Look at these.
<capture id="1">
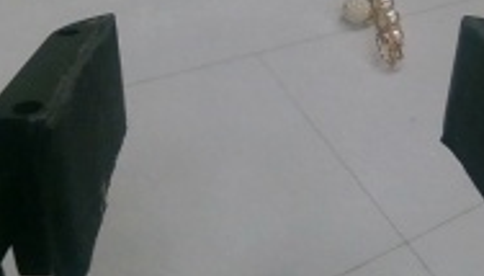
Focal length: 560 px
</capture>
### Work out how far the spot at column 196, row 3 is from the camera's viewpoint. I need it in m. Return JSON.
{"answer_m": 0.234}

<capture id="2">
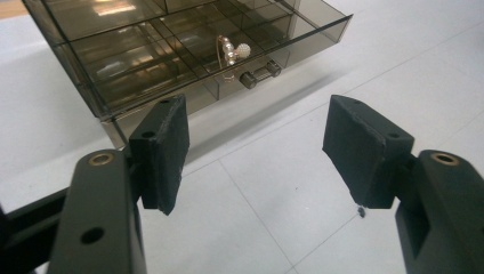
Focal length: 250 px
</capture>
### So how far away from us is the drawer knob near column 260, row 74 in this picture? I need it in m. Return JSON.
{"answer_m": 0.189}

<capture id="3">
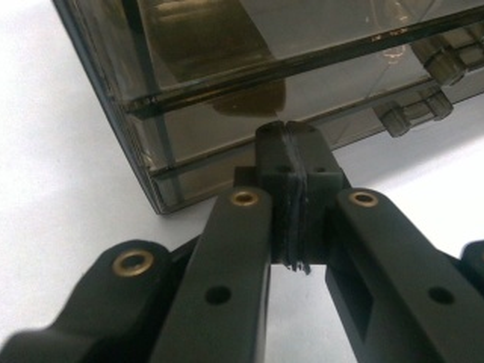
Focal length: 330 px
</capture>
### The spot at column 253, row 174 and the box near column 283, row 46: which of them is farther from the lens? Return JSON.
{"answer": "spot at column 253, row 174"}

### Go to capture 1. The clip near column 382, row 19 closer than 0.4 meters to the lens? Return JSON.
{"answer": true}

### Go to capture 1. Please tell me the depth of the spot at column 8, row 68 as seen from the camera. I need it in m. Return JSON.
{"answer_m": 0.193}

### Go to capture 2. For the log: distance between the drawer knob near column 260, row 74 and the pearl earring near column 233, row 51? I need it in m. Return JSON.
{"answer_m": 0.040}

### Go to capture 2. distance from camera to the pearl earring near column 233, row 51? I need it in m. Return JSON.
{"answer_m": 0.212}

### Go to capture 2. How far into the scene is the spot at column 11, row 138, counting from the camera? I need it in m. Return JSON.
{"answer_m": 0.195}

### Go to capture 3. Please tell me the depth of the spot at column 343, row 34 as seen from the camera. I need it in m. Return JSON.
{"answer_m": 0.077}

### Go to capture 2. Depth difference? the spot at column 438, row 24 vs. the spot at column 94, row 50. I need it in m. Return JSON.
{"answer_m": 0.176}

